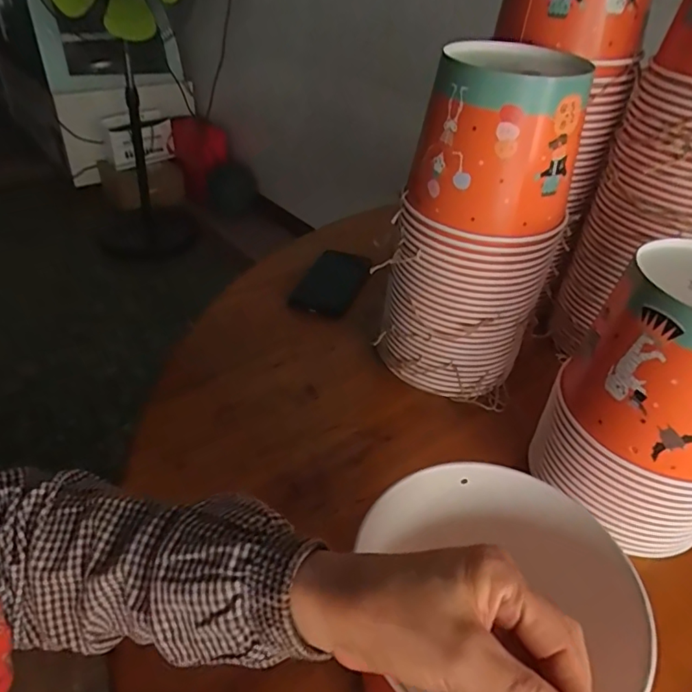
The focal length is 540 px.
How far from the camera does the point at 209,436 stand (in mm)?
532

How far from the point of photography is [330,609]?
9.07 inches

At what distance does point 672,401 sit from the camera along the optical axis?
1.263 ft

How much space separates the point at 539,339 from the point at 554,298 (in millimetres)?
61

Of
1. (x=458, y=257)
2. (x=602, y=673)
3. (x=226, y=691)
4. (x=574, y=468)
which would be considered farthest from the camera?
(x=458, y=257)

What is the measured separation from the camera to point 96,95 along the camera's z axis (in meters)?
2.352

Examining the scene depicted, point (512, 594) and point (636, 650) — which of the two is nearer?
point (512, 594)

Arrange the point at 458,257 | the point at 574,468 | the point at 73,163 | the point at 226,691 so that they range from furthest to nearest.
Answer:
the point at 73,163 → the point at 458,257 → the point at 574,468 → the point at 226,691

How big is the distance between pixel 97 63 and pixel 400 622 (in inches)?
113.09

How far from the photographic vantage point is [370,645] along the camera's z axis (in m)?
0.222

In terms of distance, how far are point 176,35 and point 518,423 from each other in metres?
1.950

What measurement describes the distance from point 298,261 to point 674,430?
0.550 meters

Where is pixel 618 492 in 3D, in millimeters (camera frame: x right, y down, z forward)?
(223, 120, 439)

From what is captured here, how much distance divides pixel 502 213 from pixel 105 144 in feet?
8.372

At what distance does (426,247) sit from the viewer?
0.530 meters

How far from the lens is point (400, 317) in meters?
0.586

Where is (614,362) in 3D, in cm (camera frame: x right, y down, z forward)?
(20.6, 1.3, 41.2)

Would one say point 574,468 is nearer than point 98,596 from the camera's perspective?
No

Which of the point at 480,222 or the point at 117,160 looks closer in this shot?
the point at 480,222

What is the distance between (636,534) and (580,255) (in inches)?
13.31

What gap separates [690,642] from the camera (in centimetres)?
41.8

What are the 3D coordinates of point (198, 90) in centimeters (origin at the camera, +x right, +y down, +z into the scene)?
(-66.0, -114.6, 240.5)

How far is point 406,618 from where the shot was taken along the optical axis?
218 mm
